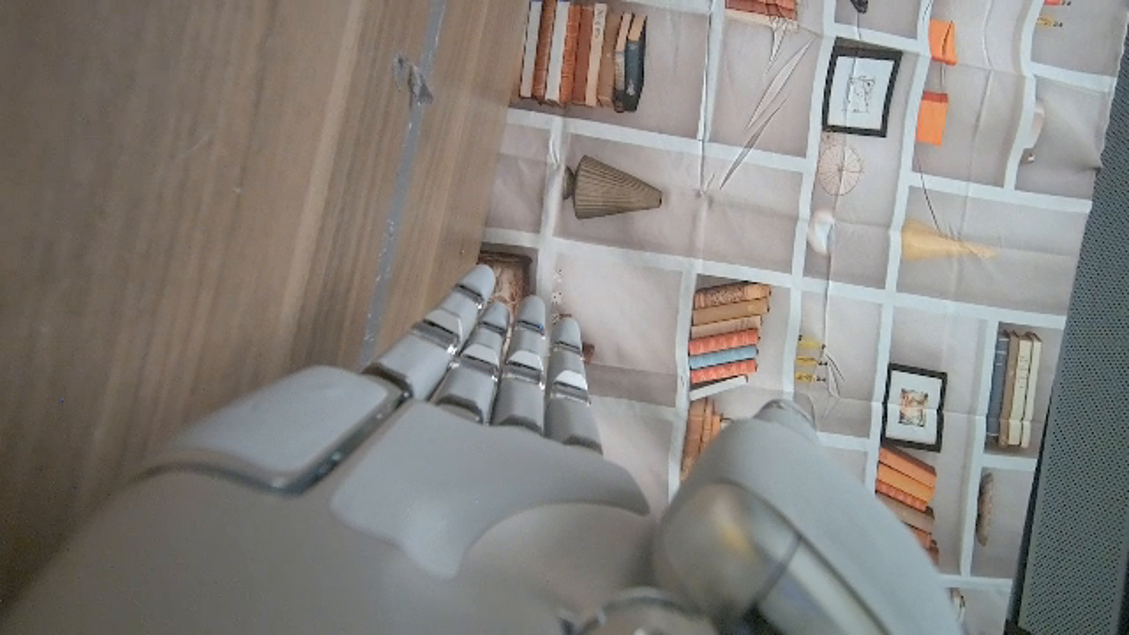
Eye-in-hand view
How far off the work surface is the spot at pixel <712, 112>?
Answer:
Around 26.6cm.
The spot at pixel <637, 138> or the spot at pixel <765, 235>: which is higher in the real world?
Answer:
The spot at pixel <765, 235>.
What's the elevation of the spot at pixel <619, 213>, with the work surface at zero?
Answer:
Around 17.0cm.
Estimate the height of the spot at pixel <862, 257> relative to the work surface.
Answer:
Around 51.8cm.
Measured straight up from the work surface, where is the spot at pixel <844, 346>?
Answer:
Around 52.0cm.
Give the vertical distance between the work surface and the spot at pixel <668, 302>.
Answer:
Around 25.9cm.
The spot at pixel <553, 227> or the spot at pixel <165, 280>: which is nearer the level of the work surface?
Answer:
The spot at pixel <165, 280>.
